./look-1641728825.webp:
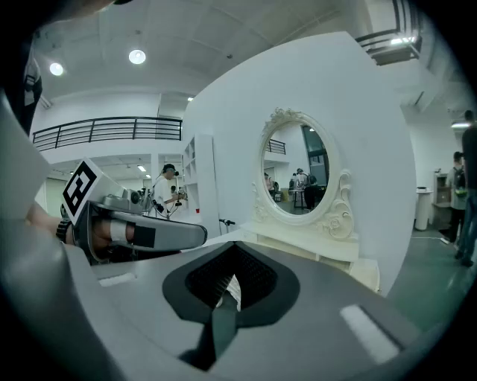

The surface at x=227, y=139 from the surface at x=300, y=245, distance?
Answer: 119 cm
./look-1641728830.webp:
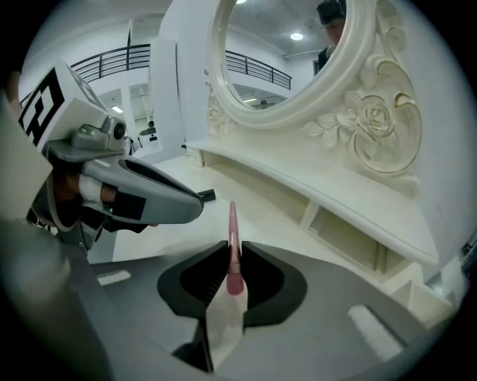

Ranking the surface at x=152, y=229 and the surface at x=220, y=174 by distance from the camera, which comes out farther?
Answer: The surface at x=220, y=174
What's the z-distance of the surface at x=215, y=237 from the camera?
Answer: 17 cm
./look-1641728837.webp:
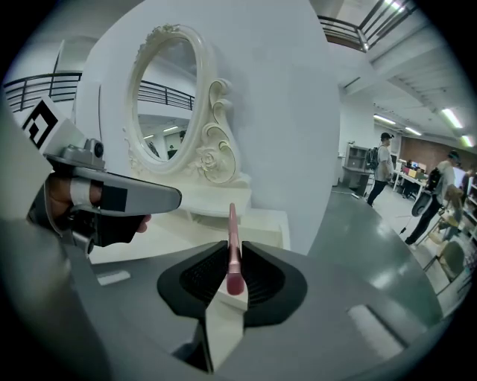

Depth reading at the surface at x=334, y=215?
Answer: 161 cm
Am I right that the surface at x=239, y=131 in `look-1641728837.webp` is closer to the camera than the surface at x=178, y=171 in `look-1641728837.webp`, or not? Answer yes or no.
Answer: Yes
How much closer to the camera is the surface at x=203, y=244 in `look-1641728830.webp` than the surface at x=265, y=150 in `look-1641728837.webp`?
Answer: 18 cm
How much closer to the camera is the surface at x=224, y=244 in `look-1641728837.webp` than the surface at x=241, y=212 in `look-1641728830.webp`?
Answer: 12 cm
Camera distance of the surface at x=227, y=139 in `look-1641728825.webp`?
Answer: 121 cm
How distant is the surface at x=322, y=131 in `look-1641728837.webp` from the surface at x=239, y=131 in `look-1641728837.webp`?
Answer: 26 cm
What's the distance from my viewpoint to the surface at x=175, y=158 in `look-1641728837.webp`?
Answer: 37 cm
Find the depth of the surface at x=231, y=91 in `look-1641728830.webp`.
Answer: 34 cm
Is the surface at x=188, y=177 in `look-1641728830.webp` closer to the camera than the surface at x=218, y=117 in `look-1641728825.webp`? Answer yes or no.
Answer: Yes
